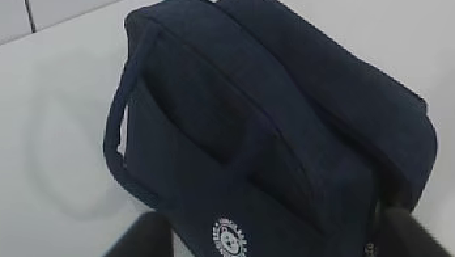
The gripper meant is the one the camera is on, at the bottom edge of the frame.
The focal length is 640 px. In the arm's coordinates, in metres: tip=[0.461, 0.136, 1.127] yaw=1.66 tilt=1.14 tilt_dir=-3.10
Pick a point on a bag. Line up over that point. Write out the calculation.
Bag: pixel (269, 143)
Going straight down, the gripper lands: below the image
Error right in the image ≈ 0.018 m
Error up in the image ≈ 0.181 m
Image right, in the arm's axes = (cos(yaw), sin(yaw)) = (cos(1.66), sin(1.66)) = (-0.089, 0.996)
Image up, in the arm's axes = (-sin(yaw), cos(yaw)) = (-0.996, -0.089)
Move = error right × image right + error up × image up = 0.018 × (-0.089, 0.996) + 0.181 × (-0.996, -0.089) = (-0.182, 0.002) m
Goal = tip + move = (0.461, 0.136) + (-0.182, 0.002) = (0.279, 0.138) m
Length of the move = √((-0.182)² + 0.002²) = 0.182 m
Lined up before moving (within 0.02 m)? 0.182 ≥ 0.02, so no
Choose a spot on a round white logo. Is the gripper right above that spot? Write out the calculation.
Round white logo: pixel (229, 239)
Going straight down, the gripper lands: below the image
Error right in the image ≈ -0.001 m
Error up in the image ≈ 0.171 m
Image right, in the arm's axes = (cos(yaw), sin(yaw)) = (cos(1.66), sin(1.66)) = (-0.089, 0.996)
Image up, in the arm's axes = (-sin(yaw), cos(yaw)) = (-0.996, -0.089)
Move = error right × image right + error up × image up = -0.001 × (-0.089, 0.996) + 0.171 × (-0.996, -0.089) = (-0.170, -0.016) m
Goal = tip + move = (0.461, 0.136) + (-0.170, -0.016) = (0.291, 0.120) m
Length of the move = √((-0.170)² + (-0.016)²) = 0.171 m
Lined up (within 0.02 m)? 0.171 ≥ 0.02, so no
